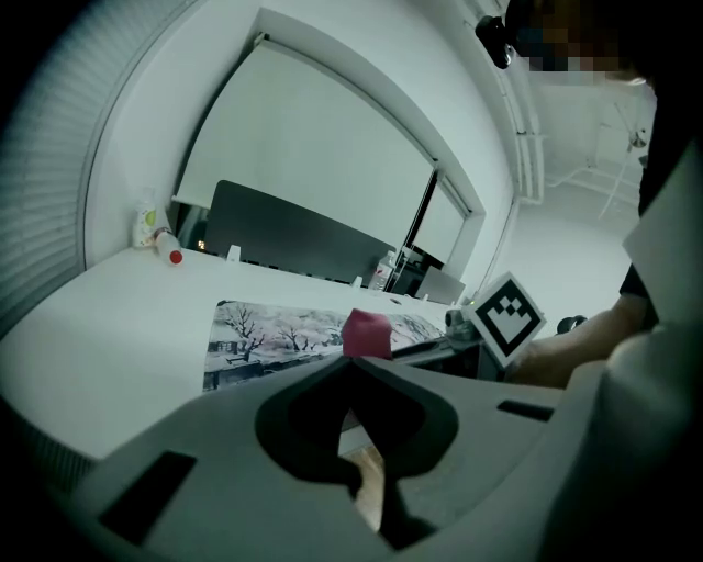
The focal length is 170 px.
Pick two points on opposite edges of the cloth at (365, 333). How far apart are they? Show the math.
Real size ≈ 5.9 cm
Opposite edges: (342, 332), (390, 335)
Apparent size = √((390 − 342)² + (335 − 332)²) = 48 px
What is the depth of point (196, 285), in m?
0.300
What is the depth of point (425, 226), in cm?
128.2
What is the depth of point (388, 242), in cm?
106.5
